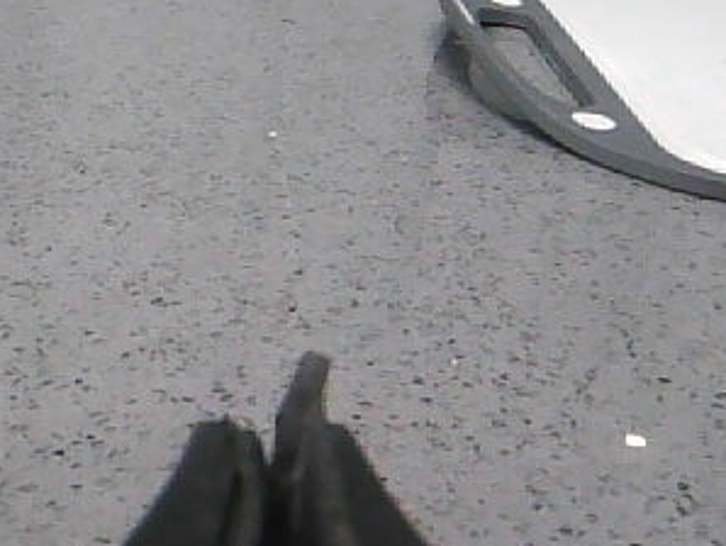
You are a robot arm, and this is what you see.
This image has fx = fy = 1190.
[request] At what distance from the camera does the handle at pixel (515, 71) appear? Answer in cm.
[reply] 44.3 cm
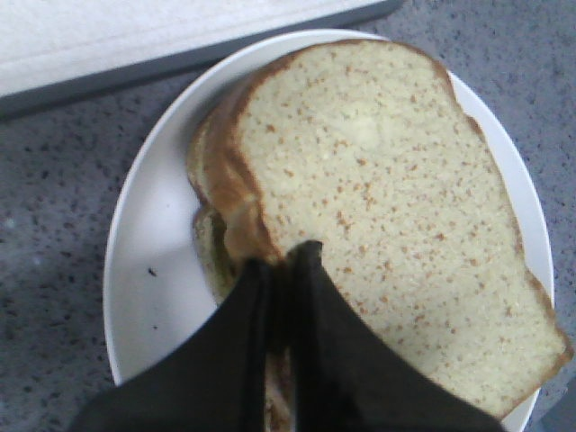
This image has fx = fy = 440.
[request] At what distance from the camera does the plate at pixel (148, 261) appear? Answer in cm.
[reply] 14.4 cm
